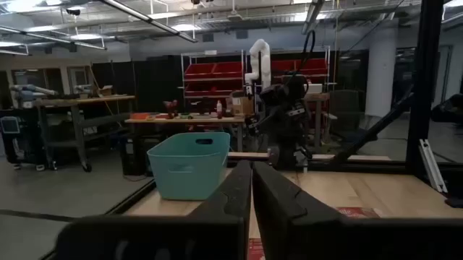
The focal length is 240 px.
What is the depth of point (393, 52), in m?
4.227
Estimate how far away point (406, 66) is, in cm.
421.3
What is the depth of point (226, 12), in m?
4.272
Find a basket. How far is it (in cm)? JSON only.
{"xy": [187, 158], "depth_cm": 50.5}
